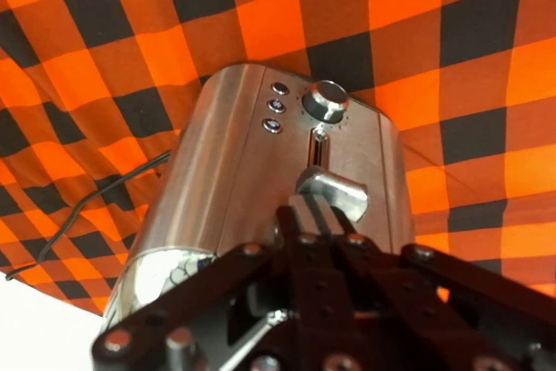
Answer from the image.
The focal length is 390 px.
Prompt: Planning a pinch grasp on the round knob at pixel 327,100: how wide is it? Use mm. Roughly is fine. Reply in plain English.
Response: About 26 millimeters.

Prompt: Of the metal lever at pixel 346,193 and the round knob at pixel 327,100, which is a longer way from the camera? Reply in plain English.
Response: The farther one is the round knob.

Prompt: Let me check the distance from the metal lever at pixel 346,193 to the round knob at pixel 327,100. Use mm. Roughly is fine. Reply in plain English.
Response: 81 millimeters

